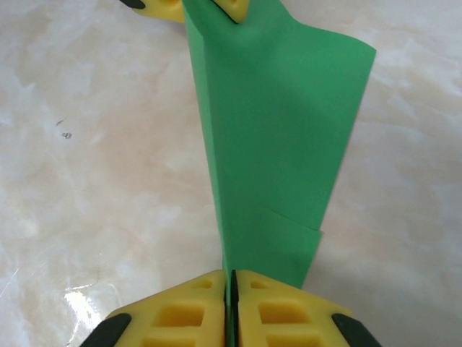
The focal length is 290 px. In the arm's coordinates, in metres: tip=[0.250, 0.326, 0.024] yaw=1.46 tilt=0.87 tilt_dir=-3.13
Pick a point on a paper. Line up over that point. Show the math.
Paper: pixel (281, 137)
Going straight down, the gripper lands at: (238, 286)
Gap right in the image ~ 0.020 m
Gap up in the image ~ 0.061 m
Image right, in the arm's axes = (cos(yaw), sin(yaw)) = (cos(1.46), sin(1.46)) = (0.111, 0.994)
Image up, in the arm's axes = (-sin(yaw), cos(yaw)) = (-0.994, 0.111)
Move = gap right * image right + gap up * image up = 0.020 * (0.111, 0.994) + 0.061 * (-0.994, 0.111) = (-0.058, 0.027) m
New position = tip + move = (0.250, 0.326) + (-0.058, 0.027) = (0.192, 0.353) m
Distance to move = sqrt((-0.058)**2 + 0.027**2) = 0.064 m
Lined up already (within 0.02 m)? 0.064 >= 0.02, so no
